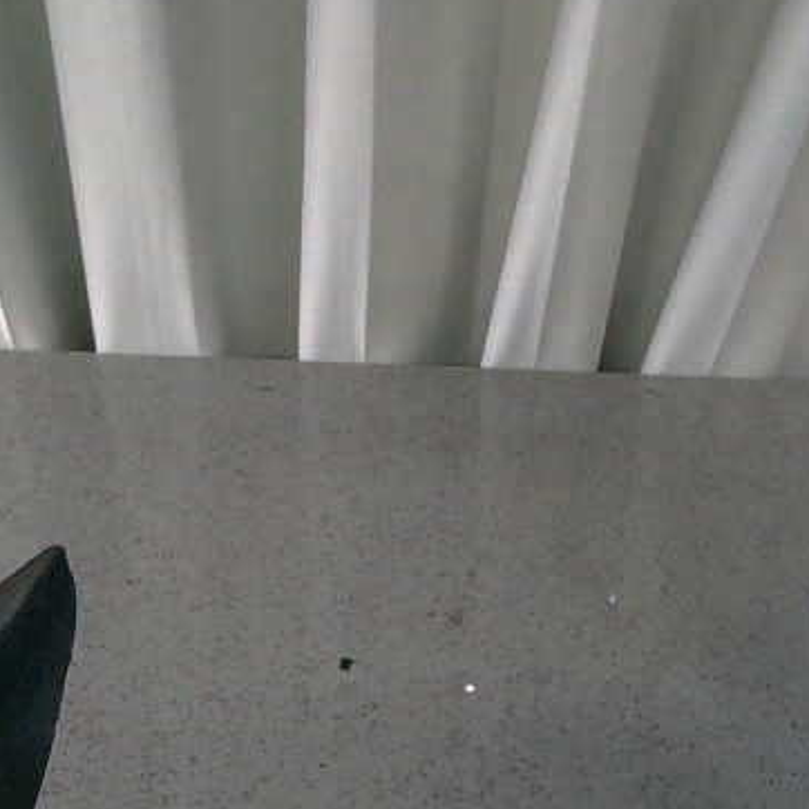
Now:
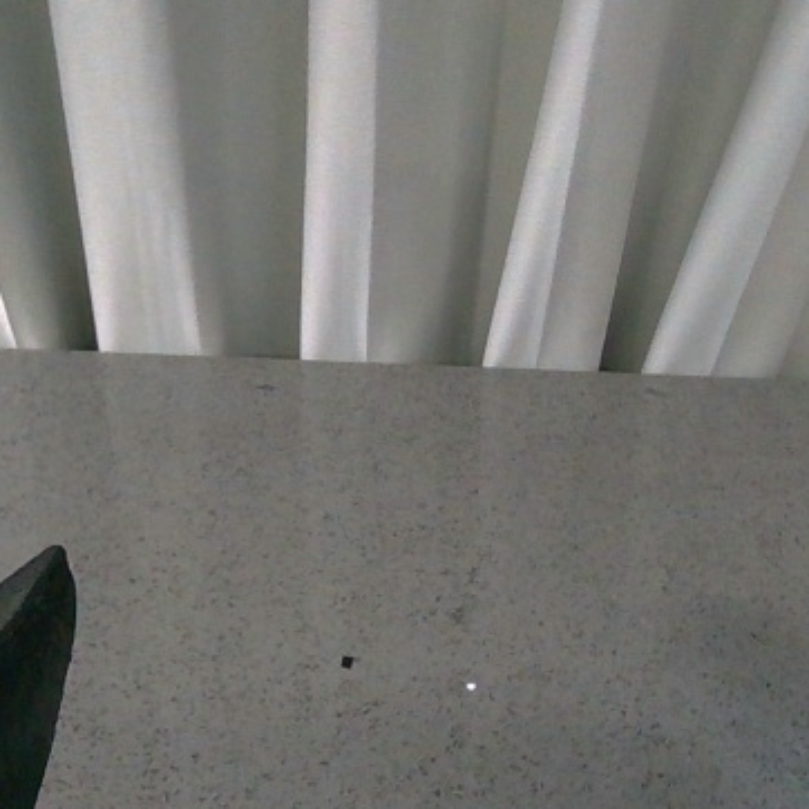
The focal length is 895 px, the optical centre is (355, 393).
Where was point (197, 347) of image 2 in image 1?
[195, 348]
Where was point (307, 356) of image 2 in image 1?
[305, 357]
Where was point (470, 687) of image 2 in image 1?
[469, 689]
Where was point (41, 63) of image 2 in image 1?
[38, 64]
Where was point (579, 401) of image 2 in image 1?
[578, 401]
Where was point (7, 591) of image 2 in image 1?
on the gripper
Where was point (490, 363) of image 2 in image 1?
[488, 363]
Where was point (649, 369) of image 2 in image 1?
[647, 370]
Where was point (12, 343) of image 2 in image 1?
[9, 344]
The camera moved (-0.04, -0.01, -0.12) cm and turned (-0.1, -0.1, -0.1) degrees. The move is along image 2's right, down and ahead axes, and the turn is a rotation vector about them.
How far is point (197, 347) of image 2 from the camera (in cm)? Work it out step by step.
Same point in image 1: (195, 348)
Lens distortion: small
Corrected for the turn = (195, 348) rotated by (0.1, 0.1, 0.1) degrees = (197, 346)
Disparity in y = 346 − 347 = -1 px, too small to triangulate
Depth ≈ 67.1 cm
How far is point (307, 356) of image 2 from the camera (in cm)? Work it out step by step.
Same point in image 1: (305, 357)
Lens distortion: small
Corrected for the turn = (305, 357) rotated by (0.1, 0.1, 0.1) degrees = (307, 355)
Disparity in y = 355 − 356 = -1 px, too small to triangulate
Depth ≈ 67.9 cm
